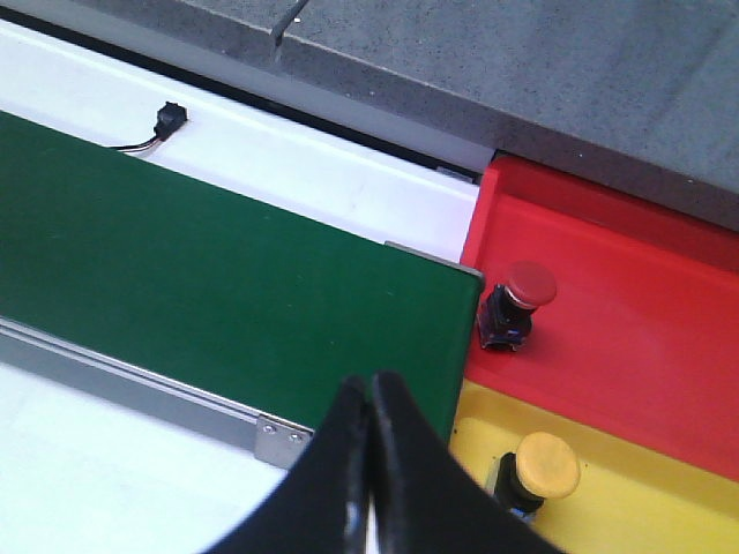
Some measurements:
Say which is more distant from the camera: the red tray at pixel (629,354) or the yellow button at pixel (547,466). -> red tray
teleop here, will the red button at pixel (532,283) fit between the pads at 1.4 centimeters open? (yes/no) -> No
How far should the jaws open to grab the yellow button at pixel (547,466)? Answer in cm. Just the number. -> 3.7
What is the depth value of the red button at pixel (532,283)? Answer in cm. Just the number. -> 40.5
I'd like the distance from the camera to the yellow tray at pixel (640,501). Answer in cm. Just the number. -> 40.4
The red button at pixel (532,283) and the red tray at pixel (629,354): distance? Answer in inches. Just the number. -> 5.6
